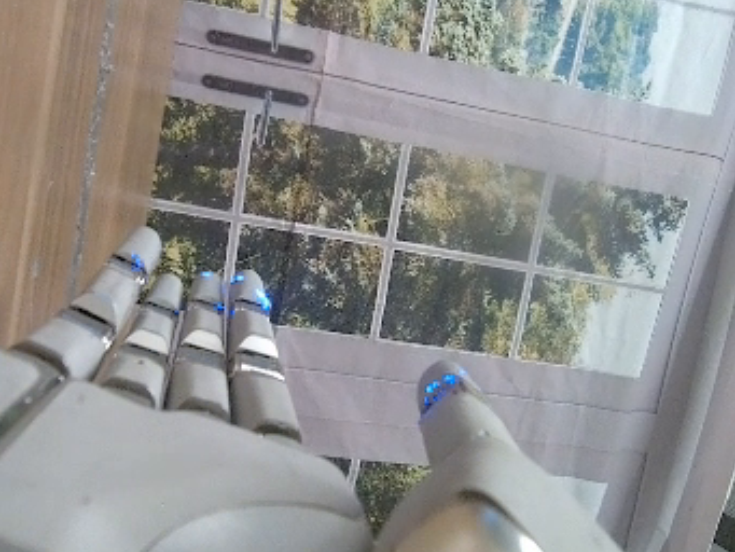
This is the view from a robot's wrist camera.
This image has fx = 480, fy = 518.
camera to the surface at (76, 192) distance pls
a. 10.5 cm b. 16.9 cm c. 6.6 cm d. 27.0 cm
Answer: d
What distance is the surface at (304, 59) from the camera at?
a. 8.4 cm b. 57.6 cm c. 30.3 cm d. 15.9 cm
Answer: b
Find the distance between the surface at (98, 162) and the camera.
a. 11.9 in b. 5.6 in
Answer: a
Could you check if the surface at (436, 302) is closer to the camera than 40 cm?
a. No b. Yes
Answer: a
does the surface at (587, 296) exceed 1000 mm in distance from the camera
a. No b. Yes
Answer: a
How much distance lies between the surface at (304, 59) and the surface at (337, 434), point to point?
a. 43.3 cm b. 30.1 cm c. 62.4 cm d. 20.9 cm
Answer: a
